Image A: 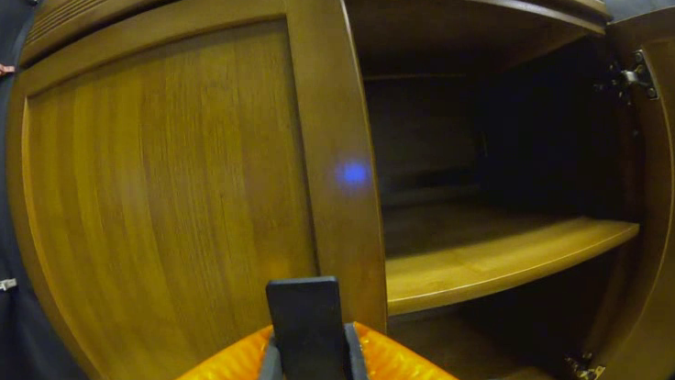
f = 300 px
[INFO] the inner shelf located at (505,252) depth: 212mm
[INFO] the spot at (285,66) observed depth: 117mm
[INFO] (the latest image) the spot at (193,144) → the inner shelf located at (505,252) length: 240mm
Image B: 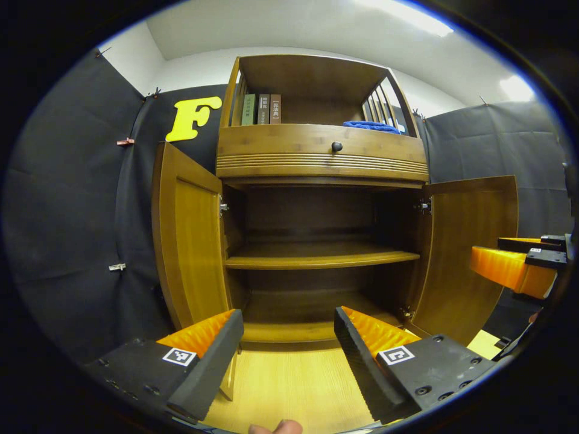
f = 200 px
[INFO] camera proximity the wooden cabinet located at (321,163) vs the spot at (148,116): The wooden cabinet located at (321,163)
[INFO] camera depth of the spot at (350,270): 842mm
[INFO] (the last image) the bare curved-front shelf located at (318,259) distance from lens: 483mm
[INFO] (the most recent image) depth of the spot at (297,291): 826mm
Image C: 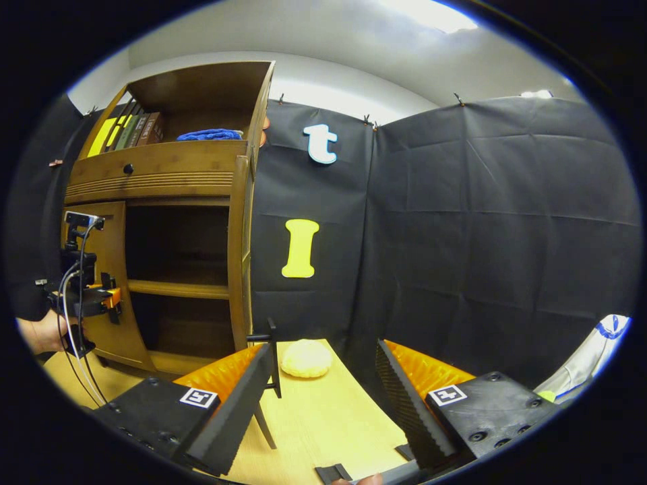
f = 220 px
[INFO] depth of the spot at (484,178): 367mm
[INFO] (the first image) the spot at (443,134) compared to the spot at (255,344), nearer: The spot at (255,344)
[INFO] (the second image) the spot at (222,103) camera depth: 875mm
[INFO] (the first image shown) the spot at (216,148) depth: 119mm
